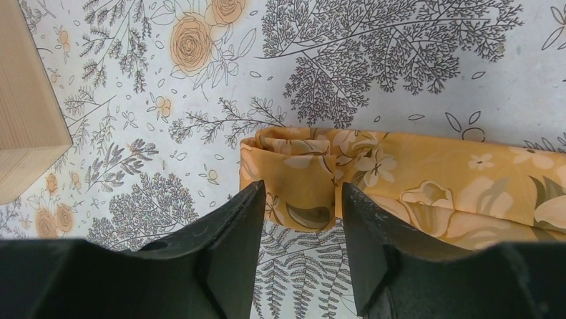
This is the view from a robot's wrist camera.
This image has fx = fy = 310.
1. gripper to the floral cloth at [483, 193]: go left or go right?
Right.
2. Where along the depth axis is the floral cloth at [483, 193], counting from the camera?
13.9 centimeters.
